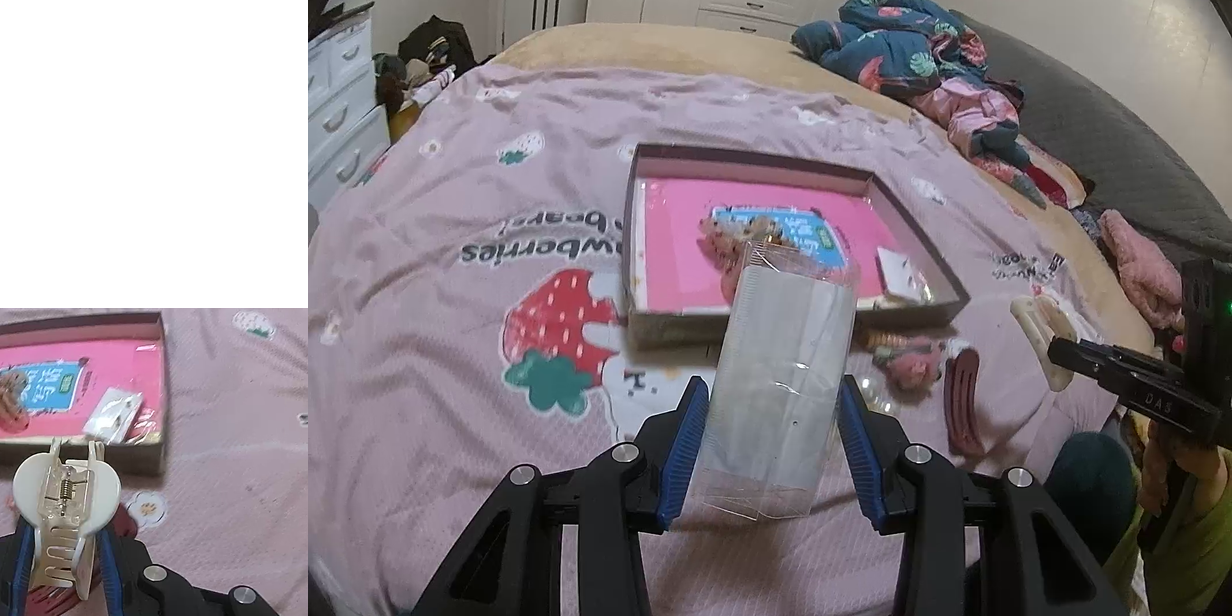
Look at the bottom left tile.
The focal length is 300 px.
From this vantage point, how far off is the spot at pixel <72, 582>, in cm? 11.4 cm
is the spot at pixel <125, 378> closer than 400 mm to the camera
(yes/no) yes
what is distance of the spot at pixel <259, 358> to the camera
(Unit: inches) 13.1 in
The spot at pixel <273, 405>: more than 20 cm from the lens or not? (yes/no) yes
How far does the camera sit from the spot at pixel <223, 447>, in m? 0.267 m
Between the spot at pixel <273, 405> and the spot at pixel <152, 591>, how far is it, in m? 0.267 m
